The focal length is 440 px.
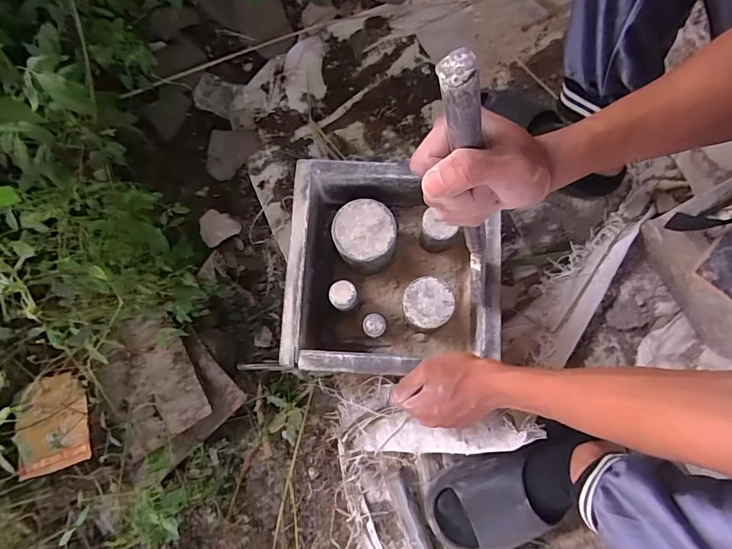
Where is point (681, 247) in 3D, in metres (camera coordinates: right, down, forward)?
(0.404, -0.035, 0.546)

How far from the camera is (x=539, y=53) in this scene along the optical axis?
69.3 cm

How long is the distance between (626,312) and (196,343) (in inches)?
23.12

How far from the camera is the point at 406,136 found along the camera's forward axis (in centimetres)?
68.3

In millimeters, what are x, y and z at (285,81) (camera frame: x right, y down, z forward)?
(-122, -296, 687)

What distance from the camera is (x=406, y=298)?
19.76 inches

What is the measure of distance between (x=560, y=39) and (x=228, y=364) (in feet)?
2.314

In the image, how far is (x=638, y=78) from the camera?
453 millimetres

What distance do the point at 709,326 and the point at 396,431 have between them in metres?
0.435

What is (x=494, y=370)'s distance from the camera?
0.419 metres

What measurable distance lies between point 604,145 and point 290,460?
1.704ft

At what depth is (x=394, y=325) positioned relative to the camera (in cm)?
57.2

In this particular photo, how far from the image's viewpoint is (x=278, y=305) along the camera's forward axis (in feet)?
2.097

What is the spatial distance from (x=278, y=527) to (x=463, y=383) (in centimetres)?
32.9

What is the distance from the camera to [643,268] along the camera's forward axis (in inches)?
24.45

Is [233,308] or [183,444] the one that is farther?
[233,308]

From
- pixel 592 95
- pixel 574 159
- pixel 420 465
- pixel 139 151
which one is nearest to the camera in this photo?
pixel 574 159

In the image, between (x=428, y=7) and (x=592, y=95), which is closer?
(x=592, y=95)

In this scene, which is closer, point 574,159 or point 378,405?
point 574,159

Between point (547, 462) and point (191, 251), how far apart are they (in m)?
0.514

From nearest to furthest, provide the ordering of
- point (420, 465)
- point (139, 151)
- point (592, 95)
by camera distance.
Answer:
point (592, 95), point (420, 465), point (139, 151)

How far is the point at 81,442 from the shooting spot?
558 millimetres

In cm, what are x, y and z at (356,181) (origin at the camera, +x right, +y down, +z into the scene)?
(-1.1, -11.3, 53.8)
